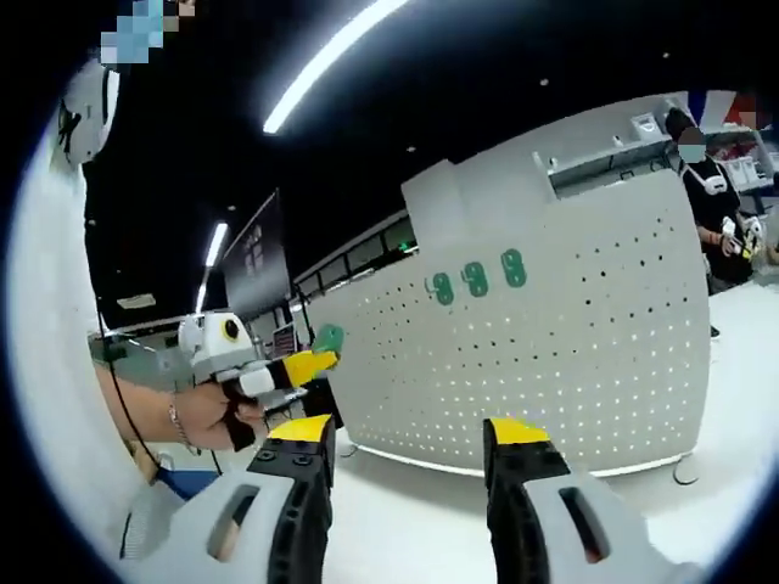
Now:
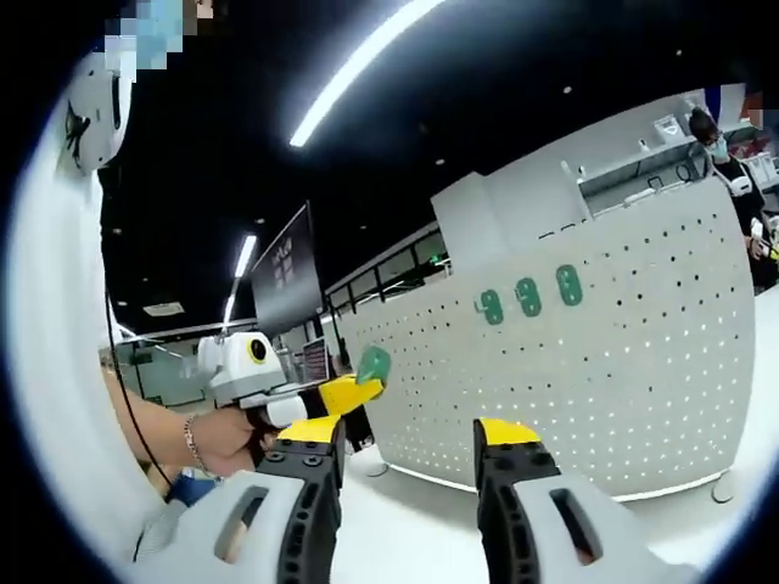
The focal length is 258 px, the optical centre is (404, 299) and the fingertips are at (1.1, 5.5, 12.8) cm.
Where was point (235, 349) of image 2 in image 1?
[211, 328]
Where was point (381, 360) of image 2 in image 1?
[336, 334]
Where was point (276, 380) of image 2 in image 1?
[248, 356]
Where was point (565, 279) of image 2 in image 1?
[511, 262]
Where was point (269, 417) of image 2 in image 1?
[242, 388]
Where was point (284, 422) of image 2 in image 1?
[255, 392]
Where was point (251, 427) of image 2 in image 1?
[226, 399]
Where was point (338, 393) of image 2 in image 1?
[299, 364]
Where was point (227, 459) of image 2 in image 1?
[206, 431]
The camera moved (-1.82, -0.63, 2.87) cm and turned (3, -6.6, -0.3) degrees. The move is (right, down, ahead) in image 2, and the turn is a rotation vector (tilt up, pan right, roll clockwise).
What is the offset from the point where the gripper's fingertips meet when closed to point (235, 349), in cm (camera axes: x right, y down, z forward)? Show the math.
Match in image 1: (211, 328)
Lens distortion: too large to triangulate
Depth ≈ 20.8 cm
Right of the camera ≈ -16.4 cm
Down from the camera ≈ 4.9 cm
From the fingertips = (right, down, depth) − fingertips = (-16.4, 4.9, 20.8) − (1.1, 5.5, 12.8) = (-17.5, -0.6, 8.0) cm
Would closing now pinch that exact spot? no
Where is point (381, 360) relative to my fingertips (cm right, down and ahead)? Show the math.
Match in image 1: (336, 334)
Lens distortion: too large to triangulate
Depth ≈ 20.2 cm
Right of the camera = (x − centre x) × depth / focal length = (381 − 404) × 20.2 / 258 = -1.8 cm
Down from the camera = (y − centre y) × depth / focal length = (360 − 299) × 20.2 / 258 = 4.8 cm
From the fingertips = (right, down, depth) − fingertips = (-1.8, 4.8, 20.2) − (1.1, 5.5, 12.8) = (-2.9, -0.7, 7.4) cm
Would closing now pinch that exact spot? no
